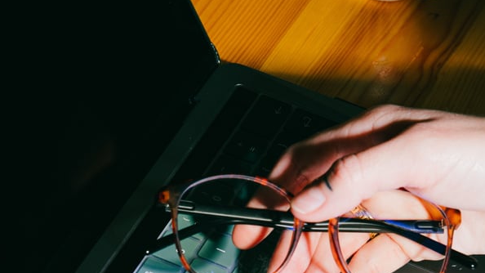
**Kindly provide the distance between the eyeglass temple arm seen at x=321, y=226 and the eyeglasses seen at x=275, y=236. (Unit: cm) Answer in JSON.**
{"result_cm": 2.1}

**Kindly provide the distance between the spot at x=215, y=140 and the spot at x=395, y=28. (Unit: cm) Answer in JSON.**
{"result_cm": 12.4}

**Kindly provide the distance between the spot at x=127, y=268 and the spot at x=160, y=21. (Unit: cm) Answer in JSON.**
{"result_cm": 11.0}

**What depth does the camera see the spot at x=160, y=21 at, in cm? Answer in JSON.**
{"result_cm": 55.0}

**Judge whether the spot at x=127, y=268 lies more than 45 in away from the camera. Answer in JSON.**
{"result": false}

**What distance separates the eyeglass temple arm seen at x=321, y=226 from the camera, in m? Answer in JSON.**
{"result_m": 0.566}

